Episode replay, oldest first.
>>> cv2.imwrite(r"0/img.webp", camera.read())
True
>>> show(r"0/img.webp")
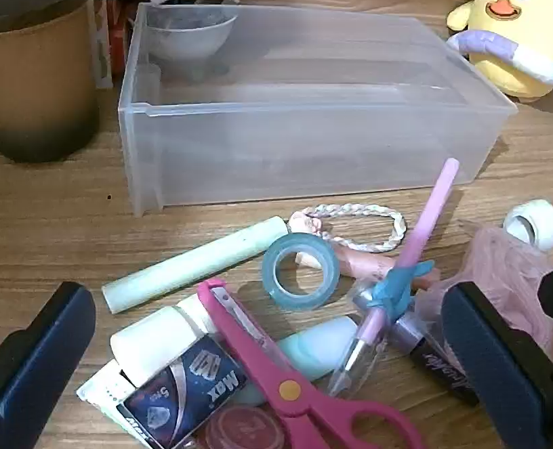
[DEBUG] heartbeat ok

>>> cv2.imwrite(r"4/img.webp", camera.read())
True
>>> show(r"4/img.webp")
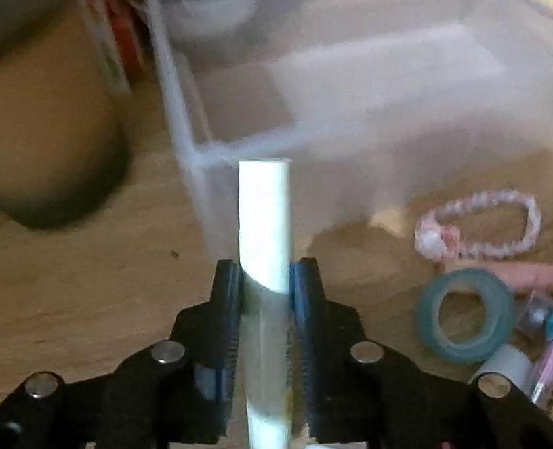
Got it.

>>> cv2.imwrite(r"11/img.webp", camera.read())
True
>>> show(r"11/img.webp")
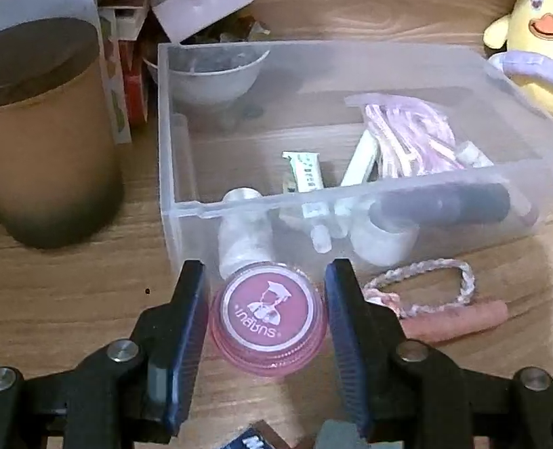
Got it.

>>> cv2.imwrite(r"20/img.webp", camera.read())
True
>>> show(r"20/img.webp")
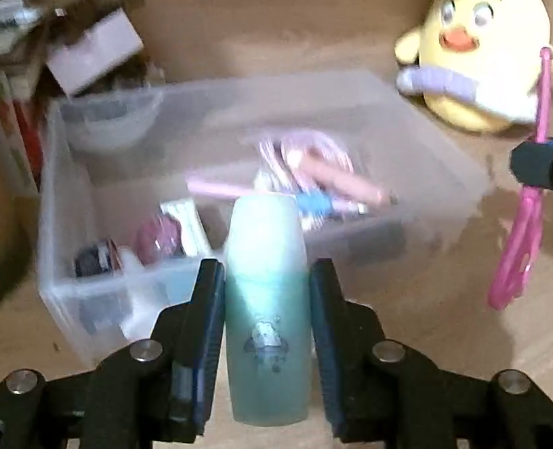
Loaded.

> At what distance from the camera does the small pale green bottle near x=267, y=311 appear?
116 millimetres.
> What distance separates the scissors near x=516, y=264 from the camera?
179 millimetres.
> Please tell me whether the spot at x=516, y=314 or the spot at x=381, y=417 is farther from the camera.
The spot at x=516, y=314.
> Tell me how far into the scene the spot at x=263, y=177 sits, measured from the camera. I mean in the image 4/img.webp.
113 millimetres.
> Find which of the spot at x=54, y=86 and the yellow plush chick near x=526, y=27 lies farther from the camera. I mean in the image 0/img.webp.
The yellow plush chick near x=526, y=27.
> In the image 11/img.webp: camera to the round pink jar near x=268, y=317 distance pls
113 millimetres.
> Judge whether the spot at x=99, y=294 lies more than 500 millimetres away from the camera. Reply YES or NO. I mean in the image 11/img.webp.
NO.
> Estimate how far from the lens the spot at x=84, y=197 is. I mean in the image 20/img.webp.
285 millimetres.
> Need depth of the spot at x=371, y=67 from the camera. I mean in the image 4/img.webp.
274 millimetres.
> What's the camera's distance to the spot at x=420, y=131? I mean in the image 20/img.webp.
290 millimetres.
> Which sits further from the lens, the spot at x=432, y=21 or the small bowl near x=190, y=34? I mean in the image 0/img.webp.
The spot at x=432, y=21.
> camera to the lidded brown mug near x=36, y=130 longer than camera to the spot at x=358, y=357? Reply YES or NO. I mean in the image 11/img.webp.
YES.
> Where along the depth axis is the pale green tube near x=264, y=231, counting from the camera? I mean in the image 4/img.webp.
113 millimetres.
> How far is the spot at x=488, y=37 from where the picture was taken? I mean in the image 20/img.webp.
334 millimetres.
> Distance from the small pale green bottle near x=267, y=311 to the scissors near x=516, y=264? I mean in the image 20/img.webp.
135 millimetres.
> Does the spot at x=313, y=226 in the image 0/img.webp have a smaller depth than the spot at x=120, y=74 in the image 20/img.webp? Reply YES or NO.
YES.
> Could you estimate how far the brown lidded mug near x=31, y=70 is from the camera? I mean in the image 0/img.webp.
207 millimetres.
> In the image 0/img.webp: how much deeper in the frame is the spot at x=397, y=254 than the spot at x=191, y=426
102 millimetres.
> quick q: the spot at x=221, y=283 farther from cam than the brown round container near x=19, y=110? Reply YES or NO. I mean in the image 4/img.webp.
NO.
